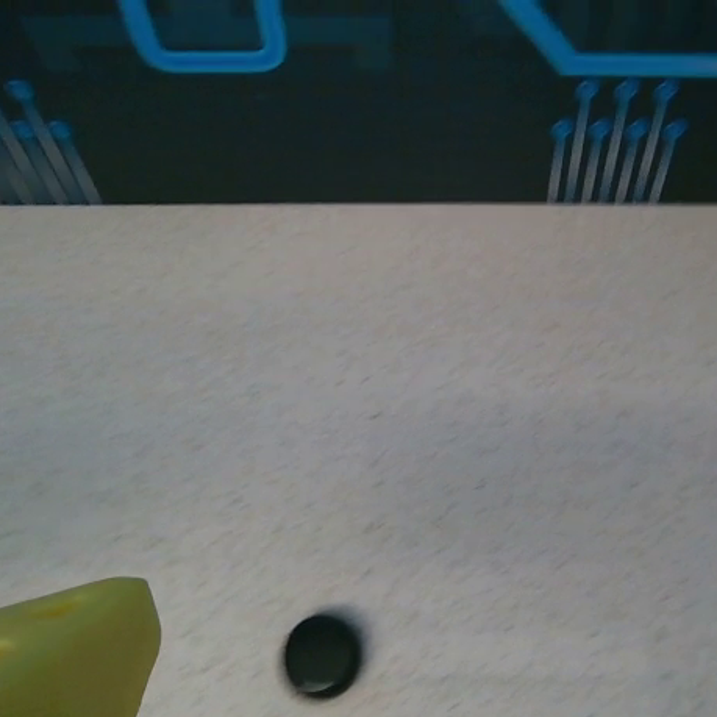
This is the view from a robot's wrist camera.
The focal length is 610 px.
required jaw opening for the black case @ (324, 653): 4.7 cm
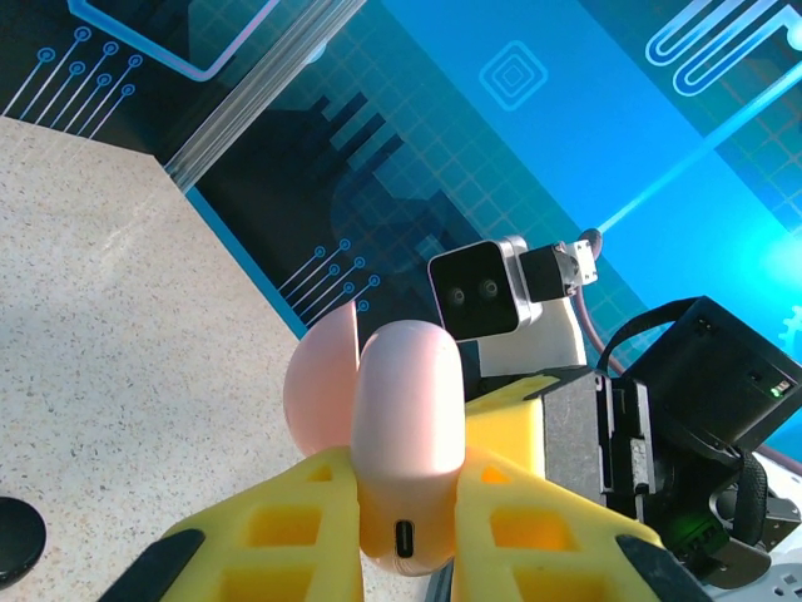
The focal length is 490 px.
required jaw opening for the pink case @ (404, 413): 1.9 cm
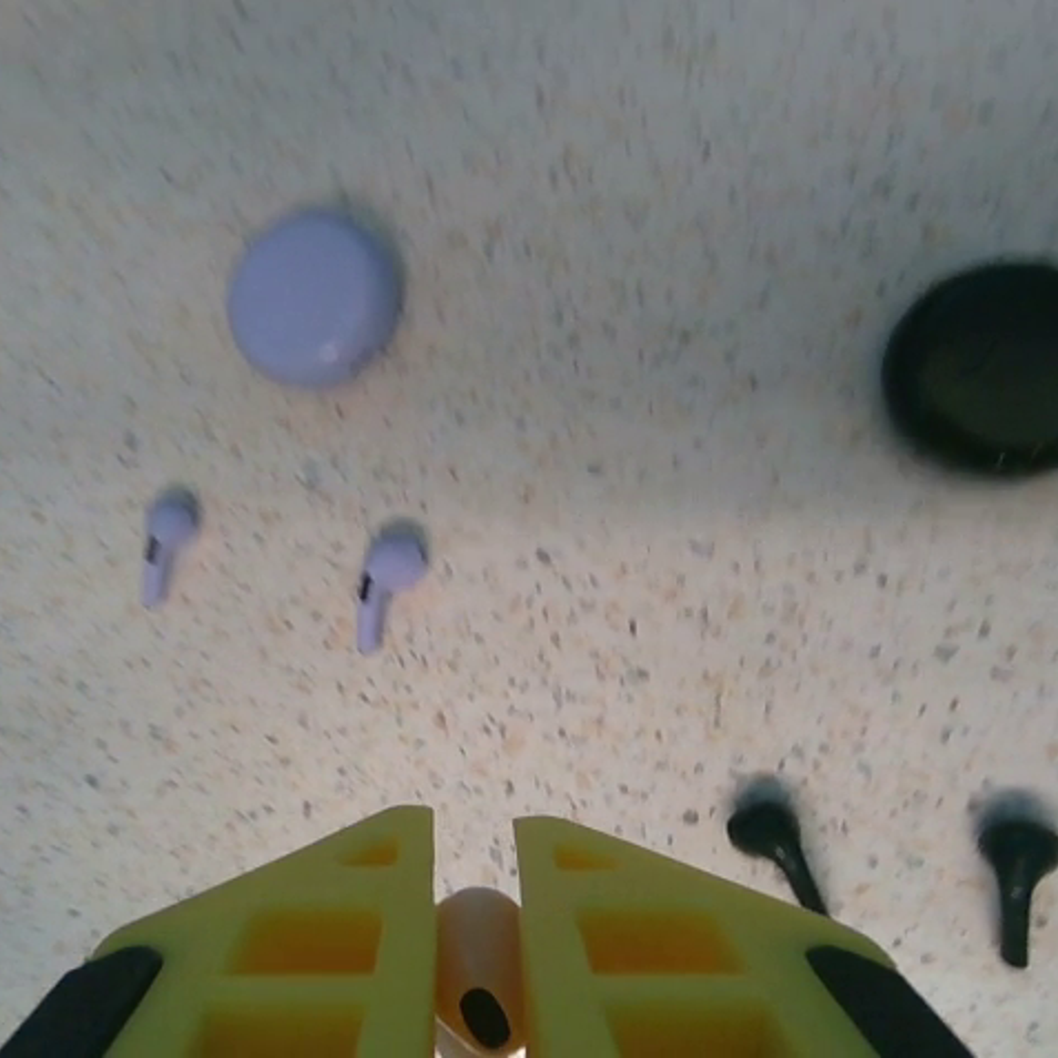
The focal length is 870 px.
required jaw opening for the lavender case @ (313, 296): 4.8 cm
